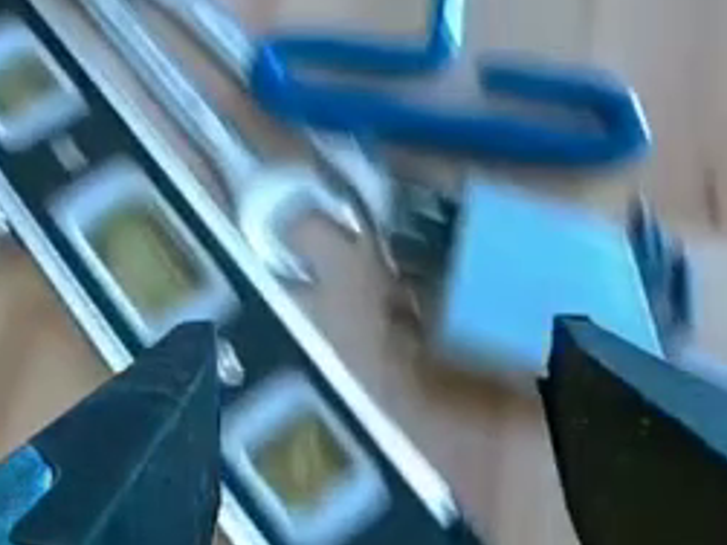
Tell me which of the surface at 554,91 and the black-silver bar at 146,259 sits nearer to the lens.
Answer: The nearer to the camera, of the surface at 554,91 and the black-silver bar at 146,259, is the black-silver bar at 146,259.
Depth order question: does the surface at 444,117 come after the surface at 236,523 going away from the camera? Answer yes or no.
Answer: yes
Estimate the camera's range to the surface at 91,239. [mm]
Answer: The surface at 91,239 sits 208 millimeters from the camera.
